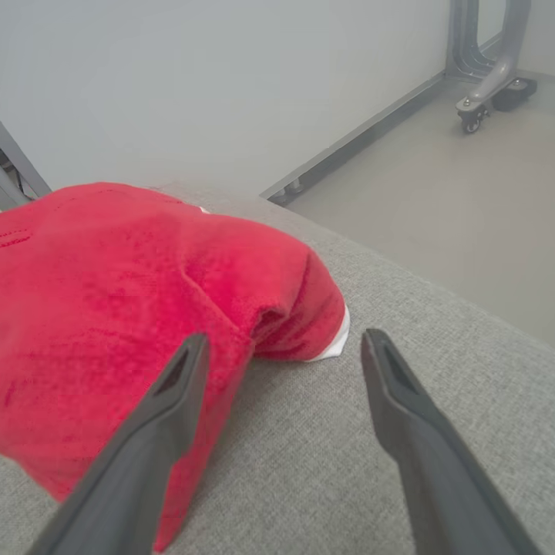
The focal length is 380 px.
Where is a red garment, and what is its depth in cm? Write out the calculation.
Position in the image: (99, 272)
Opposite edges: (7, 456), (202, 212)
Apparent size = √((202 - 7)² + (456 - 212)²) = 312 px
Real size ≈ 10.1 cm
Distance from the camera = focal length × real size / apparent size = 380 × 10.1 / 312 = 12.3 cm
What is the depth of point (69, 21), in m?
0.425
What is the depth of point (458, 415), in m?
0.142
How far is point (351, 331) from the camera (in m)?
0.175
